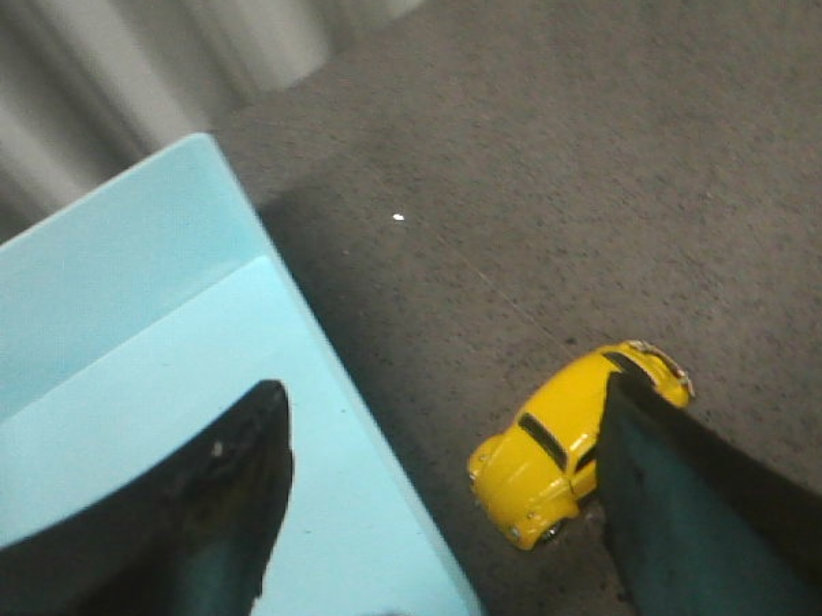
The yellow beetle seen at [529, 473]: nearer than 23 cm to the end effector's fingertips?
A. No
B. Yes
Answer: B.
